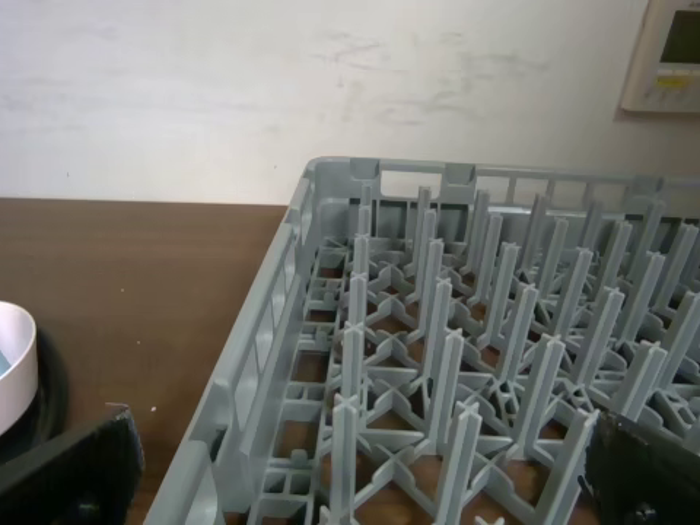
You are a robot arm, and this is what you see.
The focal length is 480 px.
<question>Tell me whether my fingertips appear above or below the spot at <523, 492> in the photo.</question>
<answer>The fingertips appear above the spot at <523, 492> in the photo.</answer>
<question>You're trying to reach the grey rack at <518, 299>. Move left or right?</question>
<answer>Going by the photo, right.</answer>
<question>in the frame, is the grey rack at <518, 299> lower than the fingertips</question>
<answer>No.</answer>
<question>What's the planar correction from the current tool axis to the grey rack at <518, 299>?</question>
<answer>The gripper should go 97 millimeters right and 75 millimeters down.</answer>
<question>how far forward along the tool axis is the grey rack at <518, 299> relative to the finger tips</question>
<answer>Approximately 190 millimeters.</answer>
